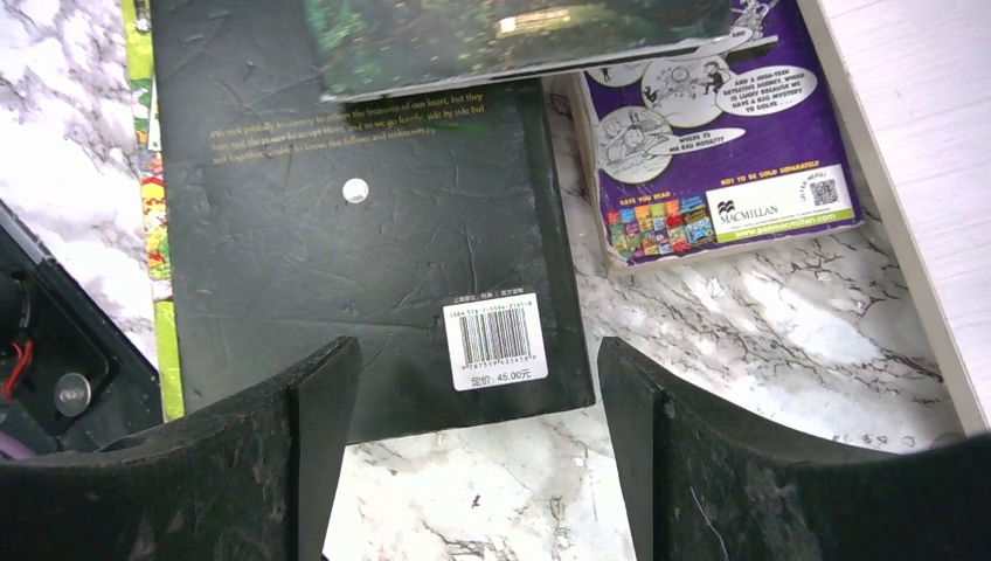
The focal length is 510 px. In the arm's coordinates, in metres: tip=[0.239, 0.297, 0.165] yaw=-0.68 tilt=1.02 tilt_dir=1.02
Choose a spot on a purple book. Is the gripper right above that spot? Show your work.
Purple book: pixel (716, 168)
Where the gripper would land: (500, 347)
Offset right in the picture ≈ 0.099 m
Offset up in the picture ≈ 0.091 m
Picture right, in the arm's axes = (cos(yaw), sin(yaw)) = (cos(-0.68), sin(-0.68)) = (0.778, -0.629)
Picture up, in the arm's axes = (-sin(yaw), cos(yaw)) = (0.629, 0.778)
Move = offset right · picture right + offset up · picture up = 0.099 · (0.778, -0.629) + 0.091 · (0.629, 0.778) = (0.134, 0.009) m
Goal = tip + move = (0.239, 0.297) + (0.134, 0.009) = (0.373, 0.306) m
Distance to move = √(0.134² + 0.009²) = 0.134 m
Lined up (within 0.02 m)? 0.134 ≥ 0.02, so no
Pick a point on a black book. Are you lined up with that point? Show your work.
Black book: pixel (366, 216)
Where the gripper would land: (500, 347)
Offset right in the picture ≈ -0.050 m
Offset up in the picture ≈ 0.049 m
Picture right, in the arm's axes = (cos(yaw), sin(yaw)) = (cos(-0.68), sin(-0.68)) = (0.778, -0.629)
Picture up, in the arm's axes = (-sin(yaw), cos(yaw)) = (0.629, 0.778)
Move = offset right · picture right + offset up · picture up = -0.050 · (0.778, -0.629) + 0.049 · (0.629, 0.778) = (-0.008, 0.070) m
Goal = tip + move = (0.239, 0.297) + (-0.008, 0.070) = (0.231, 0.367) m
Distance to move = √((-0.008)² + 0.070²) = 0.070 m
Lined up (within 0.02 m)? 0.070 ≥ 0.02, so no
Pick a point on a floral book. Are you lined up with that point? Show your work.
Floral book: pixel (143, 127)
Where the gripper would land: (500, 347)
Offset right in the picture ≈ -0.147 m
Offset up in the picture ≈ 0.091 m
Picture right, in the arm's axes = (cos(yaw), sin(yaw)) = (cos(-0.68), sin(-0.68)) = (0.778, -0.629)
Picture up, in the arm's axes = (-sin(yaw), cos(yaw)) = (0.629, 0.778)
Move = offset right · picture right + offset up · picture up = -0.147 · (0.778, -0.629) + 0.091 · (0.629, 0.778) = (-0.057, 0.163) m
Goal = tip + move = (0.239, 0.297) + (-0.057, 0.163) = (0.182, 0.460) m
Distance to move = √((-0.057)² + 0.163²) = 0.173 m
Lined up (within 0.02 m)? 0.173 ≥ 0.02, so no
